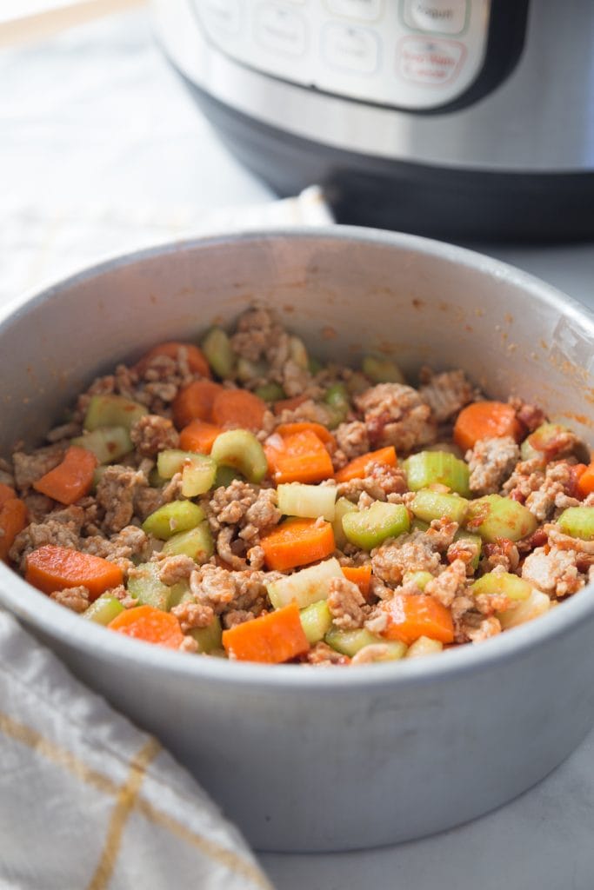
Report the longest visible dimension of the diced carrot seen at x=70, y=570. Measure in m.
The real-world length of the diced carrot seen at x=70, y=570 comes to approximately 0.026 m.
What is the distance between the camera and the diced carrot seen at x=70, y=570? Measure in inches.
The diced carrot seen at x=70, y=570 sits 16.0 in from the camera.
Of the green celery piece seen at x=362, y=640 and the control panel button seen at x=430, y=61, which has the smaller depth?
Of the control panel button seen at x=430, y=61 and the green celery piece seen at x=362, y=640, the one nearer the lens is the green celery piece.
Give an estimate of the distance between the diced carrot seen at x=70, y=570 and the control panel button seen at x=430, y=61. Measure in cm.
From the diced carrot seen at x=70, y=570 to the control panel button seen at x=430, y=61 it is 19.4 cm.
